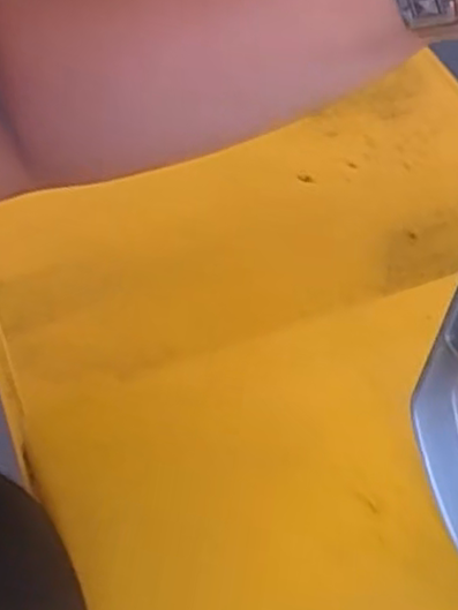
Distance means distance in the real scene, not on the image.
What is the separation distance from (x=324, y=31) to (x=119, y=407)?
332mm

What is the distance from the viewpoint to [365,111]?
776mm

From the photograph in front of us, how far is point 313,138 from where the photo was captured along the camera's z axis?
0.74 metres

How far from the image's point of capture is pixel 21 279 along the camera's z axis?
0.65 m

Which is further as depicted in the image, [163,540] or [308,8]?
[163,540]

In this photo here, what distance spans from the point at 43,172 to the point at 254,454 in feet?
0.76

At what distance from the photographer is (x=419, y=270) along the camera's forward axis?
666 mm

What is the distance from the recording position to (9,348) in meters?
0.62

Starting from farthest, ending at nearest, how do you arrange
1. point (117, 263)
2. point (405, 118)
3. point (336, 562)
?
point (405, 118), point (117, 263), point (336, 562)

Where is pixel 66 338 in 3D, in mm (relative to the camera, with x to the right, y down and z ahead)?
(-128, 26, 619)

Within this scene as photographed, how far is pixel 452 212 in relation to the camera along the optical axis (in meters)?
0.70

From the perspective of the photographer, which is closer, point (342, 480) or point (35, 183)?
point (35, 183)

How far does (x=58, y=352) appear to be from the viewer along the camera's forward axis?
61.2 centimetres

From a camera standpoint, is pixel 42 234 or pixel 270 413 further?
pixel 42 234

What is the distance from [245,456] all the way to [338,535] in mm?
75

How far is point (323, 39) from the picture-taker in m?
0.28

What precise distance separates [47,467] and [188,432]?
0.317 feet

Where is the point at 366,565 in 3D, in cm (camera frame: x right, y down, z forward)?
(8.3, 15.8, 49.1)

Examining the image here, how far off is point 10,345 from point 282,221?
0.26m

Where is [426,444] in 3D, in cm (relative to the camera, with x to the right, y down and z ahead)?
(11.4, 8.1, 46.8)

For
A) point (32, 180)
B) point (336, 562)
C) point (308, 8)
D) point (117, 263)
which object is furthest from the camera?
point (117, 263)

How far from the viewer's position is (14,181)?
1.286 feet

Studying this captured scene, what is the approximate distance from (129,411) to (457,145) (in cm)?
41.2
